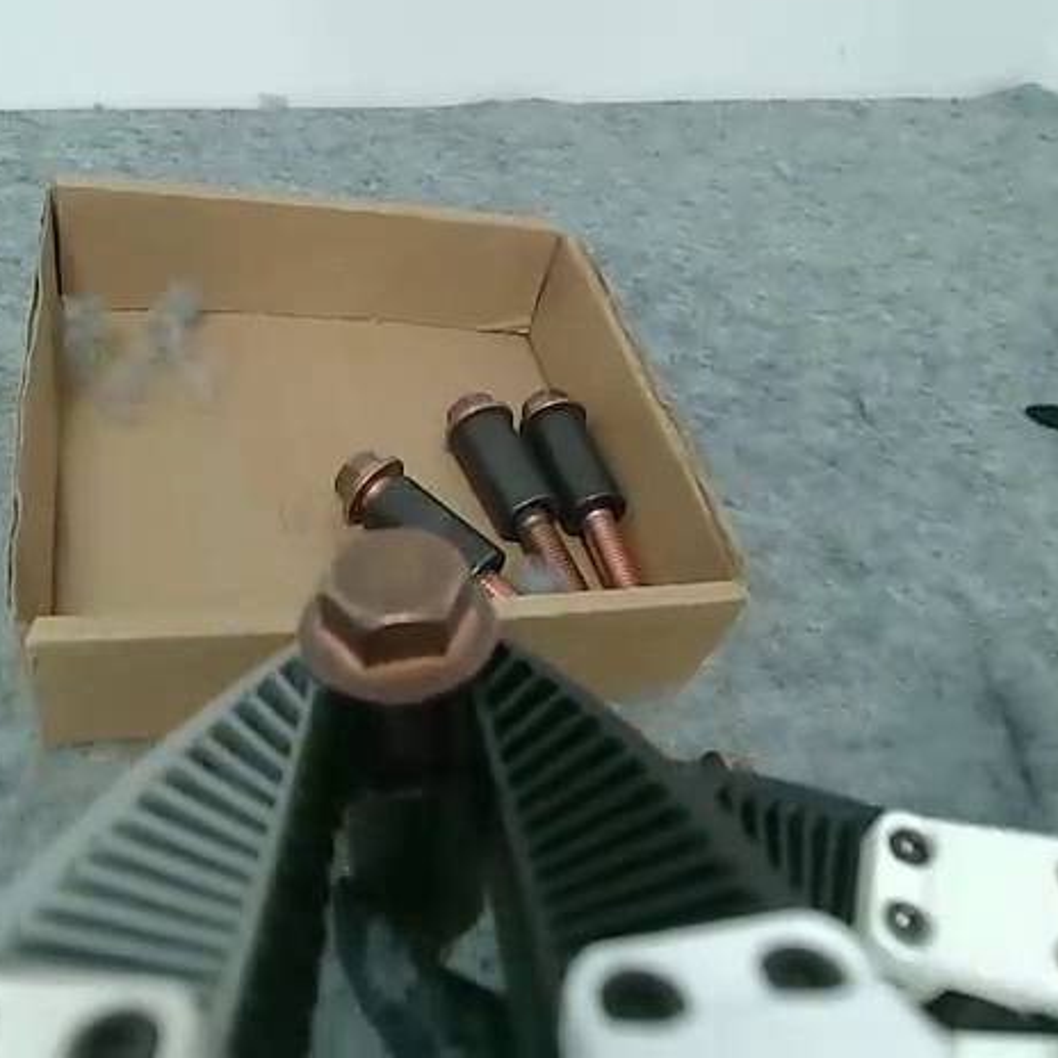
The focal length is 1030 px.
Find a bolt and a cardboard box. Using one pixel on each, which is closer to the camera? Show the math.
Bolt: pixel (395, 630), depth: about 11.1 cm
Cardboard box: pixel (178, 532), depth: about 28.0 cm
Comparison: 11.1 < 28.0
Closer: bolt
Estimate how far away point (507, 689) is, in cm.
11.3
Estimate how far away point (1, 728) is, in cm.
23.3
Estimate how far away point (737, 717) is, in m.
0.282
